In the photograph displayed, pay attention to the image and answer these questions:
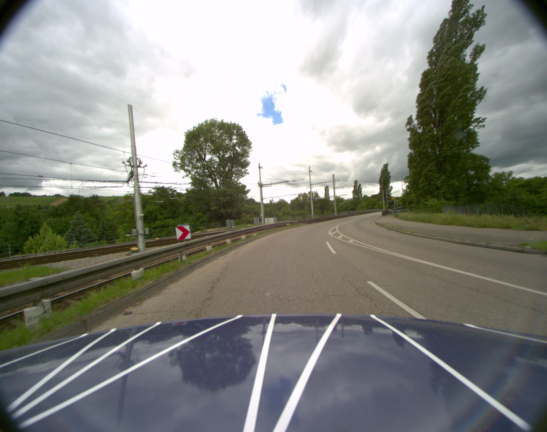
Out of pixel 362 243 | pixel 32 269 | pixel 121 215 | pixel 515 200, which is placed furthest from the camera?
pixel 121 215

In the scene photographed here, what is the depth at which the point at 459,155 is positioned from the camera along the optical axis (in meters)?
23.3

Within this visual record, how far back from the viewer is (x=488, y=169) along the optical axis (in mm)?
27185

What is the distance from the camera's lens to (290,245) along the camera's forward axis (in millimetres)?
9970

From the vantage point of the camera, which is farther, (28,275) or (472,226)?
(472,226)

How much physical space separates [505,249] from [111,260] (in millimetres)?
20961

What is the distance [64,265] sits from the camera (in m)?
12.6

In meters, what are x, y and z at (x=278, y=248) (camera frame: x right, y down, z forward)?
(0.17, 1.46, 9.21)

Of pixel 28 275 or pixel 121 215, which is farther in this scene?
pixel 121 215

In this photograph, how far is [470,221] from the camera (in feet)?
43.0

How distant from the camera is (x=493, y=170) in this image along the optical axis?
1004 inches

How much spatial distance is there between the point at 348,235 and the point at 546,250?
813 centimetres

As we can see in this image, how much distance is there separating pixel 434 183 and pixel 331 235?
19926 millimetres

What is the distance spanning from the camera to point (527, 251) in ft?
21.4

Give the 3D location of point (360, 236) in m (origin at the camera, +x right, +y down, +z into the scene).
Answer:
(5.60, 1.22, 12.54)

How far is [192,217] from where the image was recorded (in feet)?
136

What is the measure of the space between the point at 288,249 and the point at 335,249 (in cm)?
209

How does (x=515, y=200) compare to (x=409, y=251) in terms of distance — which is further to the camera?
(x=515, y=200)

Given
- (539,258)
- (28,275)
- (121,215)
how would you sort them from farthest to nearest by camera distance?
(121,215) > (28,275) > (539,258)

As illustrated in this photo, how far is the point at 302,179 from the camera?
30.4 meters

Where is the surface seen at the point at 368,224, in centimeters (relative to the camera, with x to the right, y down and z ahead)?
(1083, 75, 2208)

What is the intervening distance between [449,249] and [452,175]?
76.3ft

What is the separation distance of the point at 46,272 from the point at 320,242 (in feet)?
51.6
